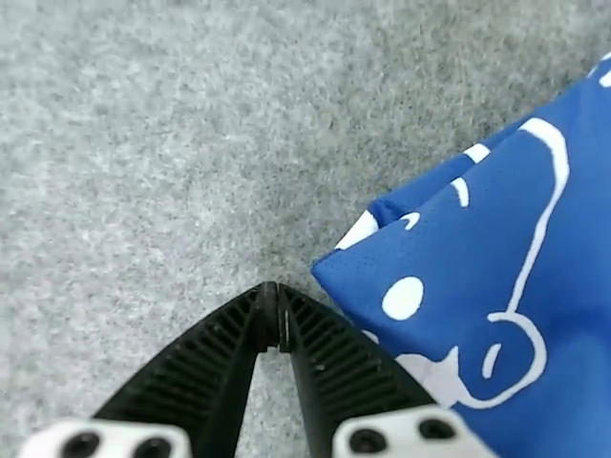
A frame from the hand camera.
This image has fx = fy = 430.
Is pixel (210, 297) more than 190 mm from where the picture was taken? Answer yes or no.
No

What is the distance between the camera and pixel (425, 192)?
122 mm

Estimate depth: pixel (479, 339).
120 mm

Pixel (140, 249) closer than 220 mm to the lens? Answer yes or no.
Yes

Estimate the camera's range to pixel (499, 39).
123 mm

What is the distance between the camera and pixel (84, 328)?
130 mm

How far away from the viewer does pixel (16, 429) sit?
134 mm

